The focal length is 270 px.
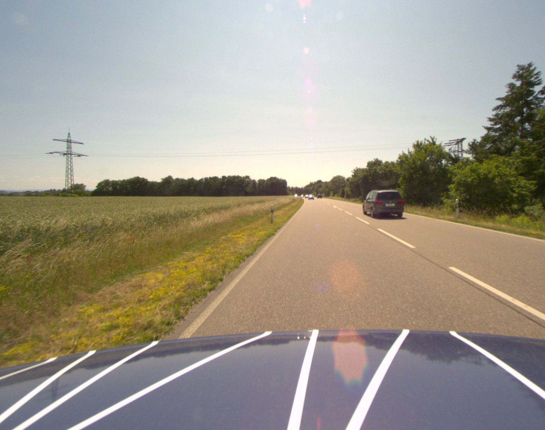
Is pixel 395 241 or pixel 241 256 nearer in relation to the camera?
pixel 241 256

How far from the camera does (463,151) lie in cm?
2964

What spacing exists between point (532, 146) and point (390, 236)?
70.8 ft

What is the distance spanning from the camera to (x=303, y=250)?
8.03 metres

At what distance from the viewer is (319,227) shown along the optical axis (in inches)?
518

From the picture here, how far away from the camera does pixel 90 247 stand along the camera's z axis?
893 centimetres

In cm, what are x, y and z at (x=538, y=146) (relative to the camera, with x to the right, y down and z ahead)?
(2292, -581, 1920)

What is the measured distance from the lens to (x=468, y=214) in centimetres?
1672

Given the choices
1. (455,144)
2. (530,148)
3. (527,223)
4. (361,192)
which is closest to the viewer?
(527,223)

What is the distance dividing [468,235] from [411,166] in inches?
753

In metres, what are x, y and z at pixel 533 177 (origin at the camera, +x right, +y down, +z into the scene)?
(23.01, -3.19, 19.86)

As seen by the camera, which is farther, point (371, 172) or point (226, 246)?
point (371, 172)

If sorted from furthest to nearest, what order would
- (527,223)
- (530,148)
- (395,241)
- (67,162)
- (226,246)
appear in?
1. (67,162)
2. (530,148)
3. (527,223)
4. (226,246)
5. (395,241)

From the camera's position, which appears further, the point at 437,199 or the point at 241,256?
the point at 437,199

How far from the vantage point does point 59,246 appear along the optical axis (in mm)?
8271

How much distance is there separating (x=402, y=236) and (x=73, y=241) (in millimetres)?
10489

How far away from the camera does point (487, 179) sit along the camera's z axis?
49.3 ft

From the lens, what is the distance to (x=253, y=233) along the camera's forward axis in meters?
12.0

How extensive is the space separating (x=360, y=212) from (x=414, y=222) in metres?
8.04

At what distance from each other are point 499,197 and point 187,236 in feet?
61.2

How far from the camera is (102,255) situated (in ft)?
28.0

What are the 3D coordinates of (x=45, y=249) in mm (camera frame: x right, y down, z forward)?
(-5589, 820, 7907)

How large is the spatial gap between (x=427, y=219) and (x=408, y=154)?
15.0m
